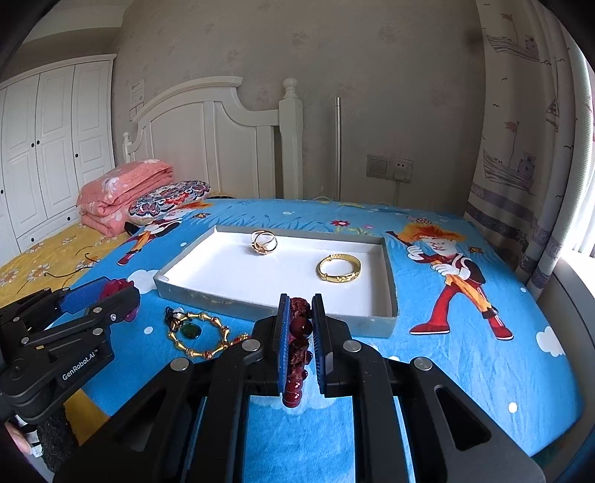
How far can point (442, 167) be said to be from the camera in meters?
0.691

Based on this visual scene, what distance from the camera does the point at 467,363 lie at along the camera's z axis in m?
0.163

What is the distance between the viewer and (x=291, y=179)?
89.8 cm

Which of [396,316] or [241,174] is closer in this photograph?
[396,316]

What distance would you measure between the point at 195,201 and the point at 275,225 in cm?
32.1

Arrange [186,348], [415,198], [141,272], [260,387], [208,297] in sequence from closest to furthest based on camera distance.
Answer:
[260,387] < [186,348] < [208,297] < [141,272] < [415,198]

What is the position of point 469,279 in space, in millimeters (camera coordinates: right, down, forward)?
(262, 52, 280)

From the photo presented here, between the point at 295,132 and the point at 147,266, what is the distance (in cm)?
70.7

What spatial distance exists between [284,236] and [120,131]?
210.6cm

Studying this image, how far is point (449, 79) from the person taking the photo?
52.4cm

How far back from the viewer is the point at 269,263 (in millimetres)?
337

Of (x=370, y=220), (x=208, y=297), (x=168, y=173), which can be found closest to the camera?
(x=208, y=297)

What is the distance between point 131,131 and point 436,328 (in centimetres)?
212.5

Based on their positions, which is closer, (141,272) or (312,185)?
(141,272)

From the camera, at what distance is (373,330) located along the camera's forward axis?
0.674ft

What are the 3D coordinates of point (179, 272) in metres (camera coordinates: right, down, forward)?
(-0.175, 0.040, 0.303)

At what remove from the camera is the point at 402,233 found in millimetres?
423

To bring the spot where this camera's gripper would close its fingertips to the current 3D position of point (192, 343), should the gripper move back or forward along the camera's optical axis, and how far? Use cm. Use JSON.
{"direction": "forward", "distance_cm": 7.8}

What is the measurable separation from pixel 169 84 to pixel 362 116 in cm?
120.0

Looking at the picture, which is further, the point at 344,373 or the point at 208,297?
the point at 208,297

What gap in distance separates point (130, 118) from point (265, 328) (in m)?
2.092

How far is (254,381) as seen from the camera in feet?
0.198

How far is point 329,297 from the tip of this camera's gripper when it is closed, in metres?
0.146

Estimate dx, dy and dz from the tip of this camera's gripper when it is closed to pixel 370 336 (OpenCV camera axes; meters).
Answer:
(0.070, 0.055, 0.082)

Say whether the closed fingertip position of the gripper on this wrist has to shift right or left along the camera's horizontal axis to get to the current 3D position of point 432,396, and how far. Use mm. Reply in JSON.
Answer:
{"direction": "right", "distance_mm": 35}

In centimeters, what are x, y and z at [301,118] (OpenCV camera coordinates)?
(0.6, -50.1, 80.8)

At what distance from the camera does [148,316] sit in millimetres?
235
